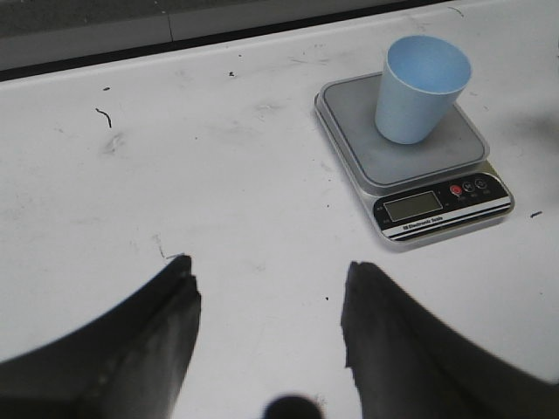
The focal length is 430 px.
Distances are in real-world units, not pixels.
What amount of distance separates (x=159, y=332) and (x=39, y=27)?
19.42 inches

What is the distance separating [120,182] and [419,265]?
0.305m

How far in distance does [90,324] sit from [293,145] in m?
0.403

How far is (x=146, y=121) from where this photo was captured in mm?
481

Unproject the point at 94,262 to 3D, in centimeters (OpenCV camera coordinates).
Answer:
(-16.7, 6.5, 38.7)

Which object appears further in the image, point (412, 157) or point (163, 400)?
point (412, 157)

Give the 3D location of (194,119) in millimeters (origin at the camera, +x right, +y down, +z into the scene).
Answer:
(-98, -81, 487)

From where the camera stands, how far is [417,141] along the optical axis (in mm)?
431

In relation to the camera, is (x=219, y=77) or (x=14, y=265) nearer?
(x=14, y=265)

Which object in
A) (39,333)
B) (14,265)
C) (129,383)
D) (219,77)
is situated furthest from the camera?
(219,77)

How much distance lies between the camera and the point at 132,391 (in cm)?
7.5

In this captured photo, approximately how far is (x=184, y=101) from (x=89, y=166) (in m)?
0.129

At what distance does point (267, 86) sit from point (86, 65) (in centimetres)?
22.2

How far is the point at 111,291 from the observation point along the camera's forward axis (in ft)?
1.224

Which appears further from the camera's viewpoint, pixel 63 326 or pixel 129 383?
pixel 63 326

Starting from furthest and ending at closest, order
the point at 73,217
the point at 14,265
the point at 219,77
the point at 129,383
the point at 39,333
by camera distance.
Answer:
the point at 219,77, the point at 73,217, the point at 14,265, the point at 39,333, the point at 129,383

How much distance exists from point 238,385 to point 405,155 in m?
0.260

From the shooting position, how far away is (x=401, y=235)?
0.398 meters

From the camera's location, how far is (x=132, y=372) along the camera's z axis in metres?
0.074

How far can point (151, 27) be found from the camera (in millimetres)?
520

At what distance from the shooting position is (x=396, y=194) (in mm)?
418

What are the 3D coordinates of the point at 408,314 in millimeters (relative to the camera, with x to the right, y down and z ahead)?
(27, 26, 90)

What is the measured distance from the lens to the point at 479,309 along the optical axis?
0.383 meters
